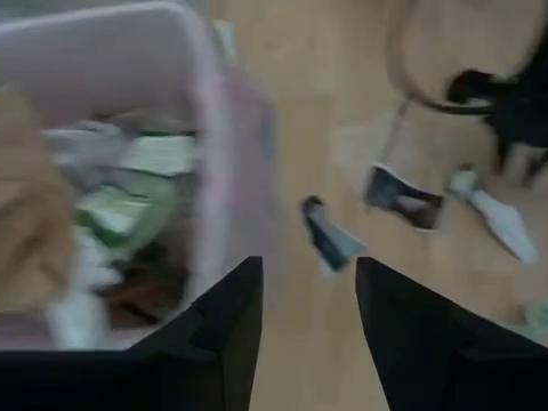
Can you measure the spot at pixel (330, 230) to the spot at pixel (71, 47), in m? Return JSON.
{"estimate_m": 0.310}

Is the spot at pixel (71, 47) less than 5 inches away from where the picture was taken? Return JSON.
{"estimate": false}

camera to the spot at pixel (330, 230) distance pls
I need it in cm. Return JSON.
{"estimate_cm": 43.5}

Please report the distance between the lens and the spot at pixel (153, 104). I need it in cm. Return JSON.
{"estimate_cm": 25.2}

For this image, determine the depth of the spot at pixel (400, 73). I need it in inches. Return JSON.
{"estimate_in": 18.6}

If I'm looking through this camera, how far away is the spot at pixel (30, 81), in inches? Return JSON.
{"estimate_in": 9.5}

